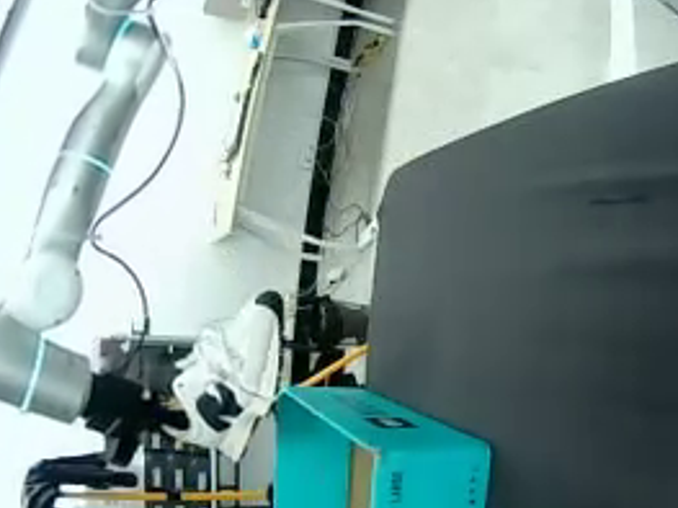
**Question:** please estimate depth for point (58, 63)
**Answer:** about 307 centimetres

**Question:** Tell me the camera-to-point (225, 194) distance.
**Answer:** about 307 centimetres

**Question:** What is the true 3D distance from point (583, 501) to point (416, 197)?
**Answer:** about 56 centimetres

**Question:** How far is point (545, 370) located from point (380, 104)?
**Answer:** about 275 centimetres

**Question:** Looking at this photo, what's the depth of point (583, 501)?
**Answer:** about 45 centimetres

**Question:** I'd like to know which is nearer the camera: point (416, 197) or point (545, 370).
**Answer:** point (545, 370)

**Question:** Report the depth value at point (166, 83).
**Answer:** about 330 centimetres

